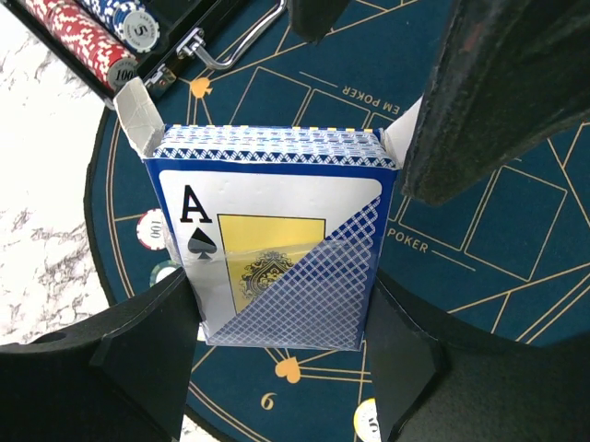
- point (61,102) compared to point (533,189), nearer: point (533,189)
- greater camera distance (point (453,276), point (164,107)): point (164,107)
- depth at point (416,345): 79 mm
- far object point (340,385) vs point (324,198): point (340,385)
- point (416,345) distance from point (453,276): 267 mm
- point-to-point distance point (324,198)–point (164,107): 330 mm
